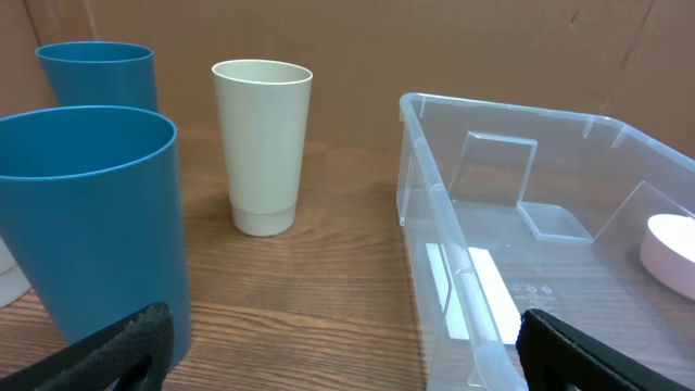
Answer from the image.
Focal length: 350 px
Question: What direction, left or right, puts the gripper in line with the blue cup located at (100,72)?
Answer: Pretty sure it's left.

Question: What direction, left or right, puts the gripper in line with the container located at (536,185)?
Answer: Pretty sure it's right.

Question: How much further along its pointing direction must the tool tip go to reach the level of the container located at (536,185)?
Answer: Approximately 34.0 cm.

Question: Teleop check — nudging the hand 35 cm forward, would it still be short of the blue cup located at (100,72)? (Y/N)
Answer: N

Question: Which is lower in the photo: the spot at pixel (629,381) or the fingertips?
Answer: The spot at pixel (629,381) is lower in the photo.

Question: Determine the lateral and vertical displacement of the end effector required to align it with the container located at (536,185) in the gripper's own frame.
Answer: Go 24.1 cm right and 11.3 cm down.

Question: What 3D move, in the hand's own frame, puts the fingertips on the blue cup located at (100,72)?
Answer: You'd move 20.6 cm left, 3.7 cm up and 23.5 cm forward.

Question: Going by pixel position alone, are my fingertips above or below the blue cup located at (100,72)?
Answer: In the image, the fingertips are below the blue cup located at (100,72).

